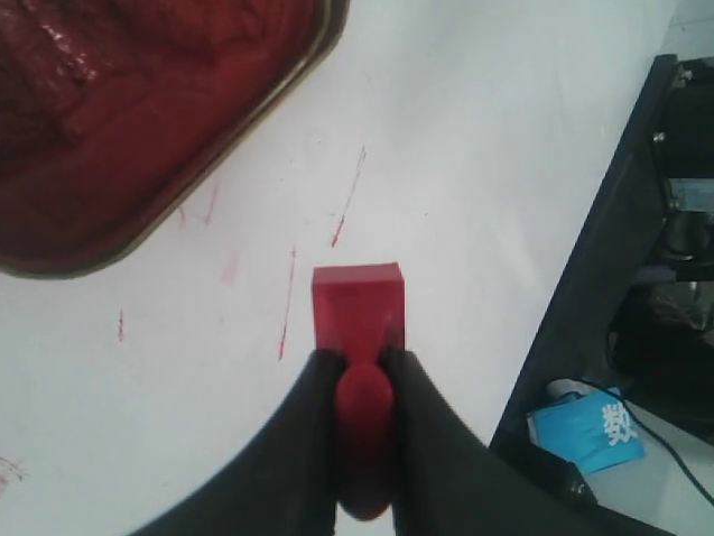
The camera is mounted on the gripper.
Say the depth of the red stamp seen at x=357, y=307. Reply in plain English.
The camera sees the red stamp seen at x=357, y=307 at a depth of 4.5in.
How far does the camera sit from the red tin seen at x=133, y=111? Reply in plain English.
The camera is separated from the red tin seen at x=133, y=111 by 5.4in.
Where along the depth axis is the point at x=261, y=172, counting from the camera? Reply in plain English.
The estimated depth of the point at x=261, y=172 from the camera is 7.0in.
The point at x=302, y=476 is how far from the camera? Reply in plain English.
From the look of it, the point at x=302, y=476 is 2.9in from the camera.
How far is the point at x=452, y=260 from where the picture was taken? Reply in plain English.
Relative to the camera, the point at x=452, y=260 sits at a depth of 10.3in.
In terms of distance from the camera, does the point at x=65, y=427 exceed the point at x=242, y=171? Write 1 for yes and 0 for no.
0
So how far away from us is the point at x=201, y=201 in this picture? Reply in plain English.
The z-distance from the camera to the point at x=201, y=201 is 6.4in.
